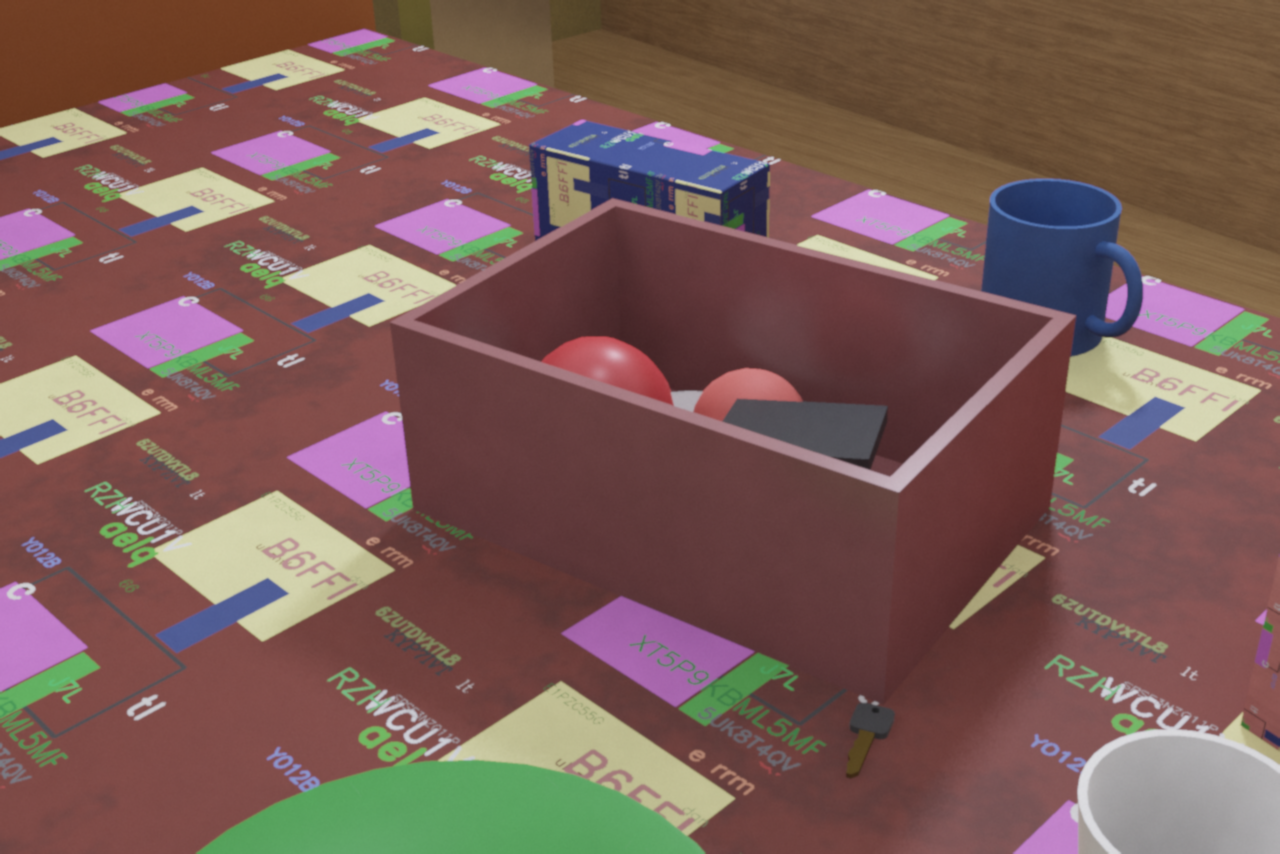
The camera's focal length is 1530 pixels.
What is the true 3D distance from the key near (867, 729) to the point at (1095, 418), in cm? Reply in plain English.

My estimate is 33.0 centimetres.

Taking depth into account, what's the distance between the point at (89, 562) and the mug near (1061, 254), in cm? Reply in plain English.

approx 61.2 centimetres

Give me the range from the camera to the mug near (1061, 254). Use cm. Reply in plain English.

97.1 centimetres from the camera.

